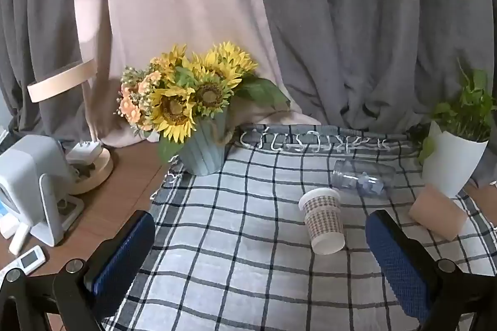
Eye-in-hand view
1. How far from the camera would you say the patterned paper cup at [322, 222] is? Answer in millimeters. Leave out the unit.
370
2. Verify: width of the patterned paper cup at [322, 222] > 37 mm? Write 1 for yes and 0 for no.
1
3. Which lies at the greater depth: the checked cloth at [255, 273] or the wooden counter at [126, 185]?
wooden counter
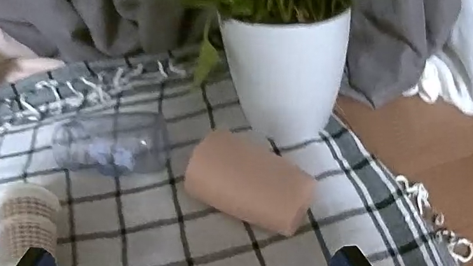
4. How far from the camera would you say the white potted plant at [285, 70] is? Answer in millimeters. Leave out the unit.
370
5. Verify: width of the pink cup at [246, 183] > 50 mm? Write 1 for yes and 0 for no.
1
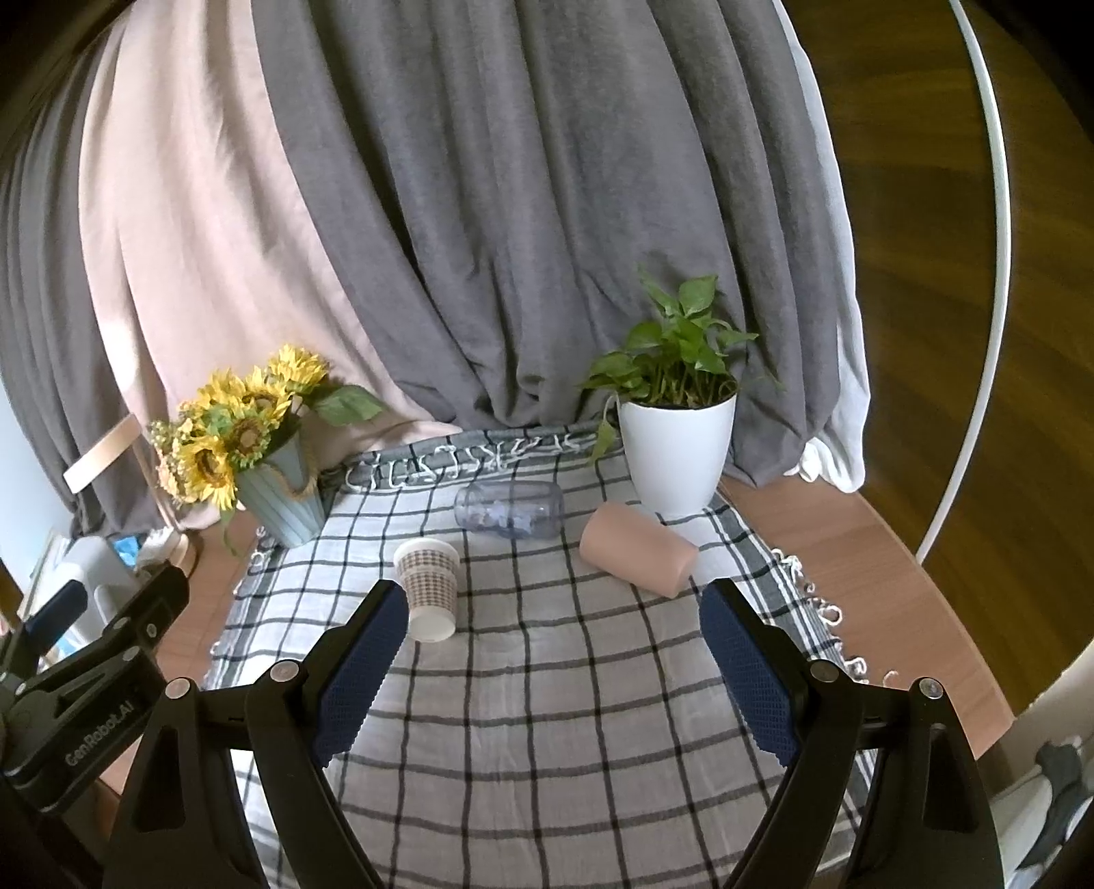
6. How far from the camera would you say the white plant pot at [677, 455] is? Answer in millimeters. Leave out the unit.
449
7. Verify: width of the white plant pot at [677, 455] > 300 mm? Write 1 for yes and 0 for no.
0
